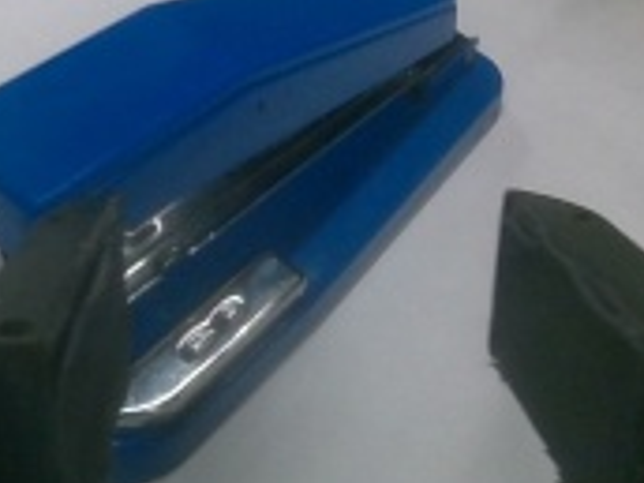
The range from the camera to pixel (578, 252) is 8.7 cm.
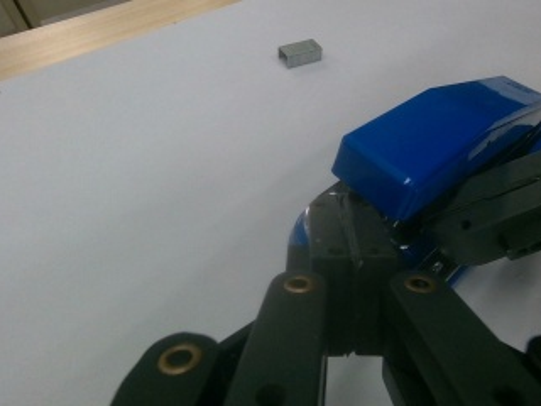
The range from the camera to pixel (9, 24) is 112.3 cm.
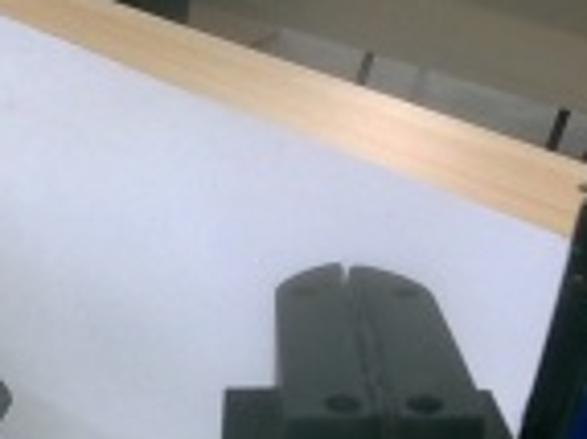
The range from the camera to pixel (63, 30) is 47.8 cm.
